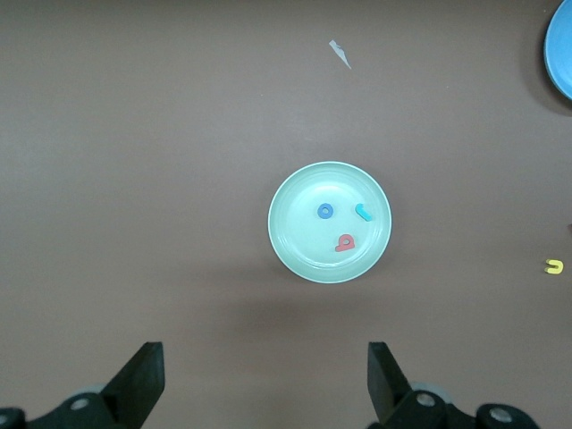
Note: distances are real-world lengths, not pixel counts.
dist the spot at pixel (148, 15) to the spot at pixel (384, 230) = 51.8 centimetres
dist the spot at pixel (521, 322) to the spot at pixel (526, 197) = 21.5 centimetres
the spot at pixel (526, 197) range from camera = 57.1 centimetres
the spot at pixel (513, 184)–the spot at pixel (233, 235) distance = 47.4 centimetres
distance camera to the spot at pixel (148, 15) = 55.9 centimetres
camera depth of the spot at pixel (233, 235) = 58.8 centimetres
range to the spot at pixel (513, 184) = 56.9 centimetres
